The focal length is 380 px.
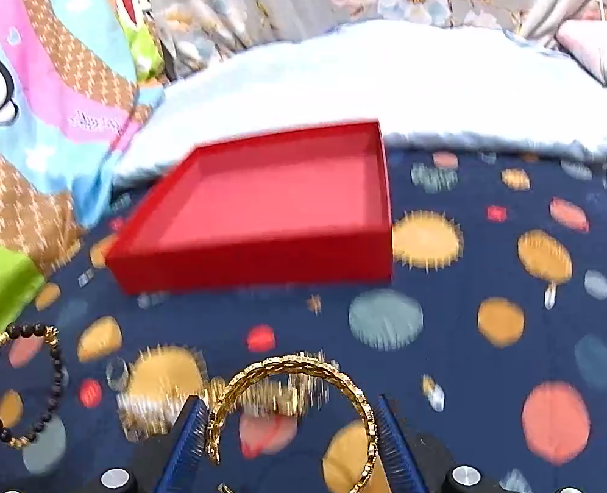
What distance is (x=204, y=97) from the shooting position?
2.481 ft

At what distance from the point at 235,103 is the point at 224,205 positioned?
1.044 feet

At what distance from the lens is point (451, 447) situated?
0.17 metres

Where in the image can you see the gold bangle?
(295, 438)

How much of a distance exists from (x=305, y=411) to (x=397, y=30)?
1.11 meters

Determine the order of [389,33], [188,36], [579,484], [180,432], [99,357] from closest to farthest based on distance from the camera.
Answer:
[180,432] < [579,484] < [99,357] < [389,33] < [188,36]

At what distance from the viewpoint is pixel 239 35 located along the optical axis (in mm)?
1104

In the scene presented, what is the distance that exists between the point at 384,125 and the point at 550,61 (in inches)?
30.31

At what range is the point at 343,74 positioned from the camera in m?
0.72

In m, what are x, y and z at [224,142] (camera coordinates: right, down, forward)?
(-0.100, -0.136, 0.470)

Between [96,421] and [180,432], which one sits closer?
[180,432]

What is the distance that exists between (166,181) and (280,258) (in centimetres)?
21.2

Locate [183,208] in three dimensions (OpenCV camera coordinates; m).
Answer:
(-0.142, -0.049, 0.437)

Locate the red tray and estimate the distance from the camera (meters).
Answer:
[265,206], 0.397 meters

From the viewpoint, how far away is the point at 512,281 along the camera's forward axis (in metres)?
0.25

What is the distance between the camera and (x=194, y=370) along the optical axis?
0.24m

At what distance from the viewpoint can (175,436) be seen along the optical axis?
86mm

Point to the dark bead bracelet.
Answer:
(36, 383)

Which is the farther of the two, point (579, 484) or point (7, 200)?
point (7, 200)

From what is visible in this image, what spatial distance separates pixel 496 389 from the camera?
0.19m
